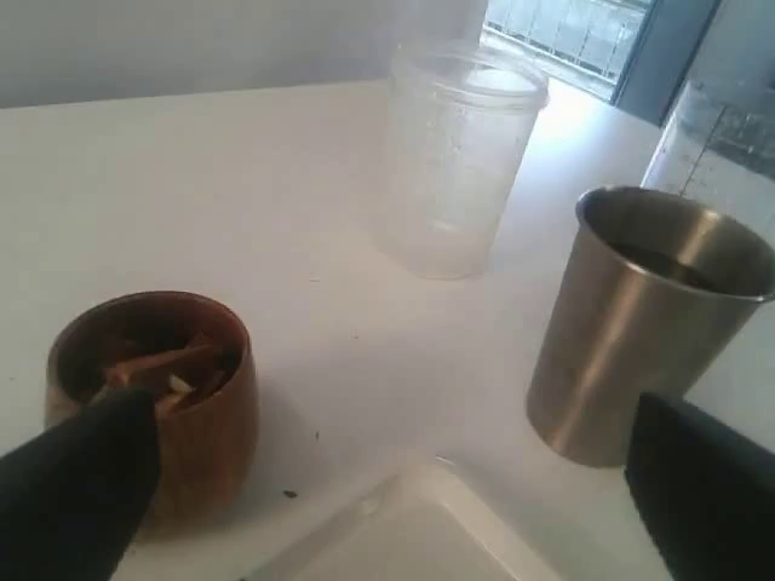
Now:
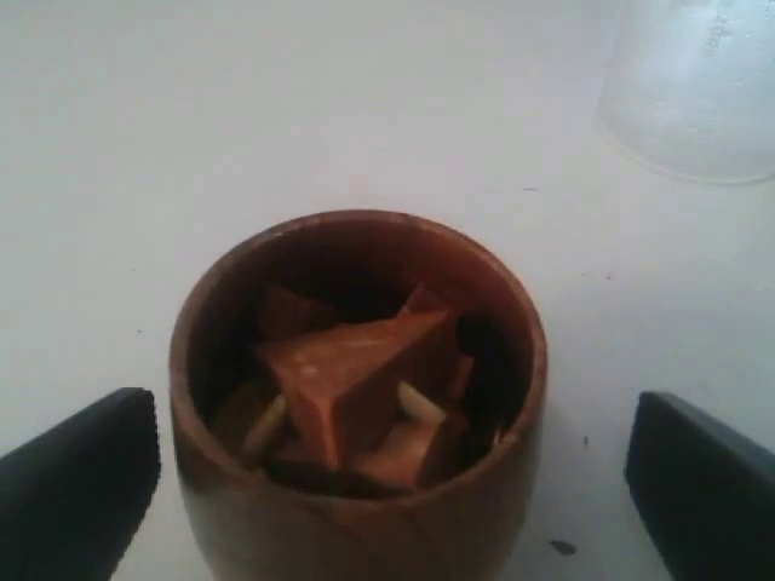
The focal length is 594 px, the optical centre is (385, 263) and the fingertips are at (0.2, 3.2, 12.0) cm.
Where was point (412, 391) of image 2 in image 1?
[176, 378]
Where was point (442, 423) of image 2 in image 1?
[190, 392]
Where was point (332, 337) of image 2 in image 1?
[140, 356]
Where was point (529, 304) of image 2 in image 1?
[246, 335]
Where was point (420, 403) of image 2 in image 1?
[180, 384]
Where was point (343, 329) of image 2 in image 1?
[148, 355]
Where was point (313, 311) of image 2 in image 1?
[133, 348]
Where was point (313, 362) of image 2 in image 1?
[124, 362]
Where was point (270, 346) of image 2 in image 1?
[104, 363]
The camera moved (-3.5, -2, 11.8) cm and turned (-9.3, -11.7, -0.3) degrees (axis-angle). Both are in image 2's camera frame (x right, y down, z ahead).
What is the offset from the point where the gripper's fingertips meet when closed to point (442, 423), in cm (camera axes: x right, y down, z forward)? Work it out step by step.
In image 1: (190, 392)
Lens distortion: small
Without the rotation = (190, 392) rotated by (9.3, 11.7, 0.3) degrees = (320, 289)
Shift in y = 289 - 423 = -134 px
Pixels from centre = 289 - 263 = 26 px
Depth = (focal length × move down - pixels from centre × move ahead) / shift = (594 × (-2) - 26 × 11.8) / (-134) = (-1188 - 306.8) / (-134) = -1494.8 / (-134) = 11.2 cm
Right of the camera = (x - centre x) × depth / focal length = (442 - 385) × 11.2 / 594 = 1.1 cm
Down from the camera = (y - centre y) × depth / focal length = (423 - 263) × 11.2 / 594 = 3.0 cm
Offset = (right, down, depth) - fingertips = (1.1, 3.0, 11.2) - (0.2, 3.2, 12.0) = (0.9, -0.2, -0.8) cm
Would closing now pinch that exact spot? yes
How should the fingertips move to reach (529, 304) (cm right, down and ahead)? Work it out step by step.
In image 1: (246, 335)
Lens distortion: small
Without the rotation = (246, 335) rotated by (9.3, 11.7, 0.3) degrees = (370, 237)
Shift in x = 370 - 529 = -159 px
Pixels from centre = 370 - 385 = -15 px
Depth = (focal length × move right - pixels from centre × move ahead) / shift = (594 × (-3.5) - (-15) × 11.8) / (-159) = (-2079 - (-177)) / (-159) = -1902 / (-159) = 12.0 cm
Right of the camera = (x - centre x) × depth / focal length = (529 - 385) × 12.0 / 594 = 2.9 cm
Down from the camera = (y - centre y) × depth / focal length = (304 - 263) × 12.0 / 594 = 0.8 cm
Offset = (right, down, depth) - fingertips = (2.9, 0.8, 12.0) - (0.2, 3.2, 12.0) = (2.7, -2.4, 0.0) cm
Would closing now pinch that exact spot? no
